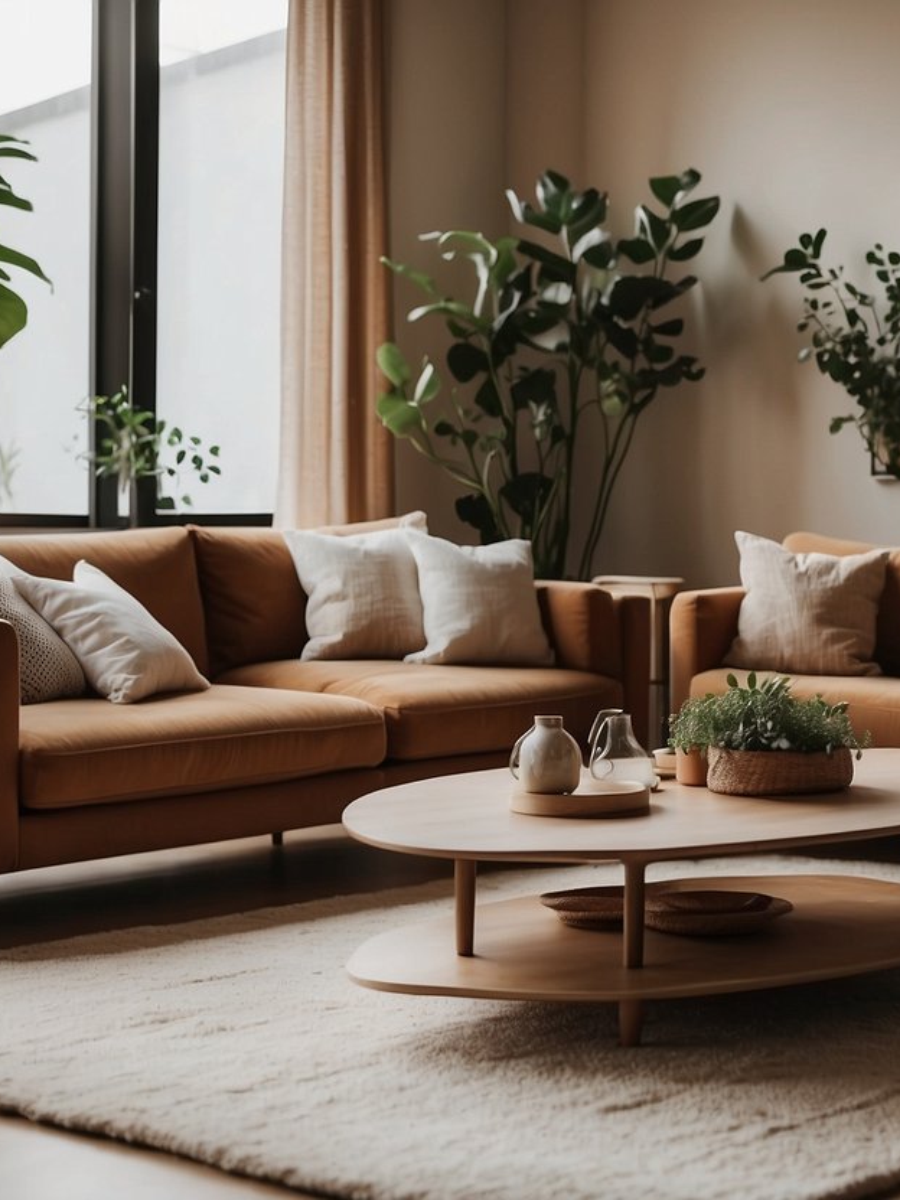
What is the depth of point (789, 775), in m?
3.559
